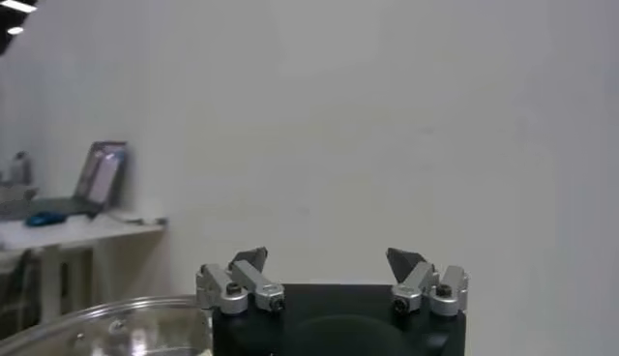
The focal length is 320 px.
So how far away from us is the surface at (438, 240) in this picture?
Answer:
0.435 m
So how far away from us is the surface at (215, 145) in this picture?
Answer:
0.793 m
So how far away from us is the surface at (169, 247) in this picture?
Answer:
0.947 m
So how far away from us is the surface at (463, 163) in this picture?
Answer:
0.415 m
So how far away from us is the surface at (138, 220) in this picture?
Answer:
0.932 m
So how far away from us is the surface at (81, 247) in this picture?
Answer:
1.373 m
